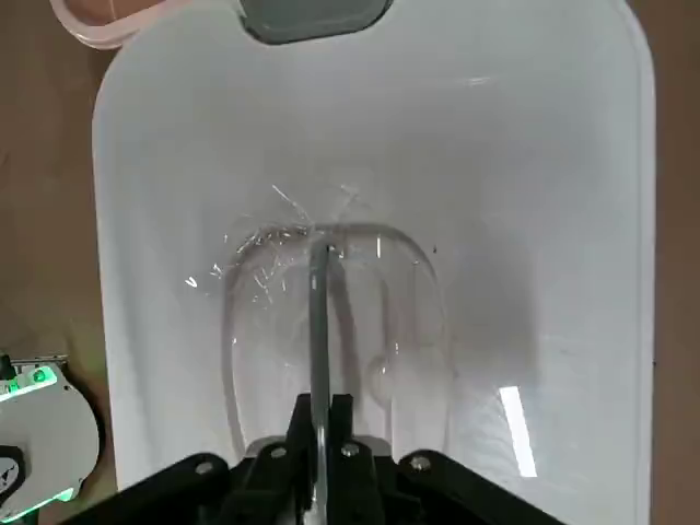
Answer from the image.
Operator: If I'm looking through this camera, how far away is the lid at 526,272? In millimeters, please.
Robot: About 181 millimeters.
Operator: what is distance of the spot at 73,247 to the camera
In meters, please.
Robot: Depth: 0.532 meters.
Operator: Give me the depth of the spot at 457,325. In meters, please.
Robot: About 0.188 meters.
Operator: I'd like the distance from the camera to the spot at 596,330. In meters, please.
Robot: It's roughly 0.175 meters from the lens.
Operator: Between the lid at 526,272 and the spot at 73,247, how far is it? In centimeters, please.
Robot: Best guess: 55.2 centimeters.
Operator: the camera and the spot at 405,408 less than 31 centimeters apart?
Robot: Yes
